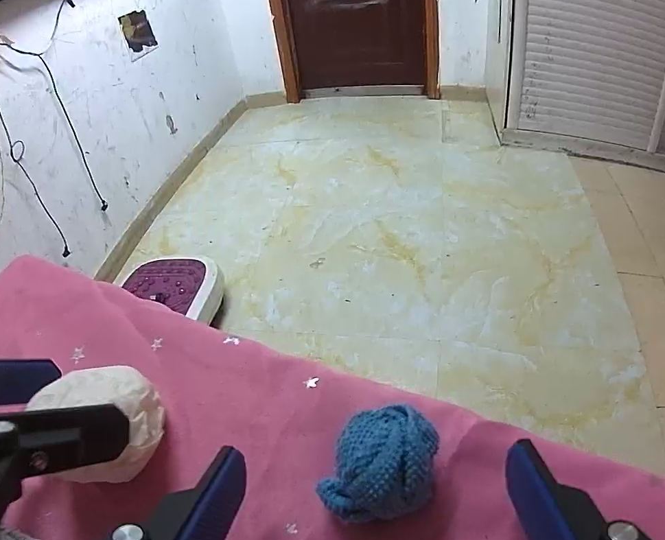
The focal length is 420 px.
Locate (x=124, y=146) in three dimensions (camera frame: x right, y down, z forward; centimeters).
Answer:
(-84.3, -52.9, 151.9)

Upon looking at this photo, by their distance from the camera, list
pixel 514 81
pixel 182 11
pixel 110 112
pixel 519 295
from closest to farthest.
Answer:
pixel 519 295, pixel 110 112, pixel 514 81, pixel 182 11

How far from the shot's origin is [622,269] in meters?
1.174

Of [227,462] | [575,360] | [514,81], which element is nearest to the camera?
[227,462]

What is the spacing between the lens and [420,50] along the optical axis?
2162 mm

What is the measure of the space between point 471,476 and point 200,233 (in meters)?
1.605

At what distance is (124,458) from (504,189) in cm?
166.2

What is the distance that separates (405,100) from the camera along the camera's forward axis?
2.302m

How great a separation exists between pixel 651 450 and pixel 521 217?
925 mm

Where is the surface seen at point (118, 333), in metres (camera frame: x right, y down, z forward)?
(-0.109, 0.028, 0.193)

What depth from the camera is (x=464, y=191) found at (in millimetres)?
1568

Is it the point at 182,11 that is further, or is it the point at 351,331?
the point at 182,11

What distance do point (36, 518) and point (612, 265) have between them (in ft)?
4.972

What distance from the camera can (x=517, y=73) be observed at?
61.17 inches

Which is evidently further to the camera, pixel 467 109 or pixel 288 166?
pixel 467 109

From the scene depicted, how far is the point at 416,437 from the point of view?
110 millimetres

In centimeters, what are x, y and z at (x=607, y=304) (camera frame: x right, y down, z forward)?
(83.0, 7.5, 108.3)

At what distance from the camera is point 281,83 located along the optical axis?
8.059 feet

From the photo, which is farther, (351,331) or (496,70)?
(496,70)

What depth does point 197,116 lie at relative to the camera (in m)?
2.040

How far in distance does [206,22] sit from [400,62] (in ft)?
3.669

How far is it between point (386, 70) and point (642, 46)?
1.427 meters

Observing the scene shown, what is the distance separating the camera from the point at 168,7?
1.636 m
